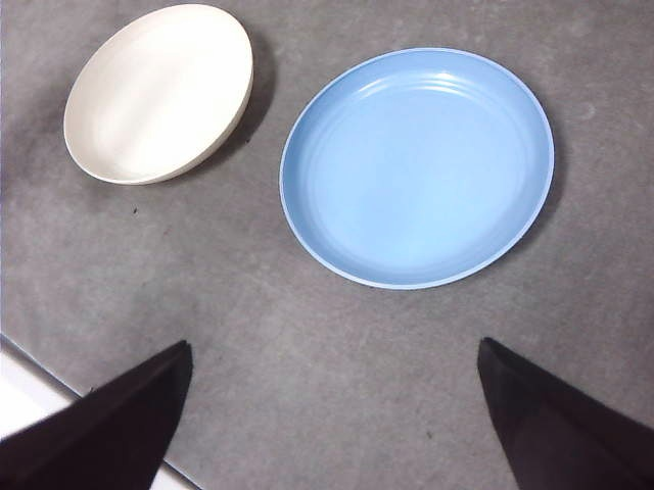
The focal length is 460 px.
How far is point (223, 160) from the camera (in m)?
0.420
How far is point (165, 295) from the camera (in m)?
0.385
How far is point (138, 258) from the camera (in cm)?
40.6
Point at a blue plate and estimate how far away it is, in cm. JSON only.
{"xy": [418, 166], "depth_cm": 36.1}
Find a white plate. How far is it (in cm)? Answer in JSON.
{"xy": [158, 92], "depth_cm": 46.4}
